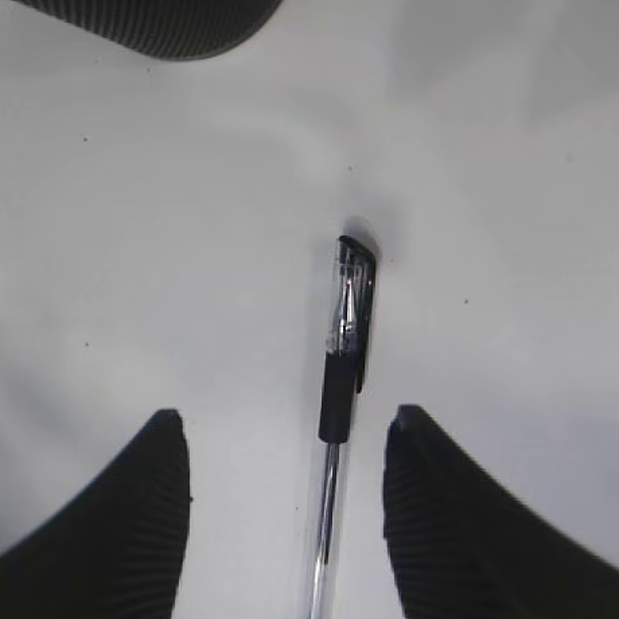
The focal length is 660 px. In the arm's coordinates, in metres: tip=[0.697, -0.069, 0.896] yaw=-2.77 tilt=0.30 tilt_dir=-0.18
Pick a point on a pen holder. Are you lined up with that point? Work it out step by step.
Pen holder: at (144, 15)
Spot straight below the gripper: (351, 288)
Offset right in the image ≈ -0.047 m
Offset up in the image ≈ 0.077 m
Image right, in the arm's axes = (cos(yaw), sin(yaw)) = (cos(-2.77), sin(-2.77)) = (-0.932, -0.363)
Image up, in the arm's axes = (-sin(yaw), cos(yaw)) = (0.363, -0.932)
Move = offset right × image right + offset up × image up = -0.047 × (-0.932, -0.363) + 0.077 × (0.363, -0.932) = (0.072, -0.055) m
Target = tip + move = (0.697, -0.069) + (0.072, -0.055) = (0.769, -0.124) m
Distance to move = √(0.072² + (-0.055)²) = 0.091 m
Lined up (within 0.02 m)? 0.091 ≥ 0.02, so no
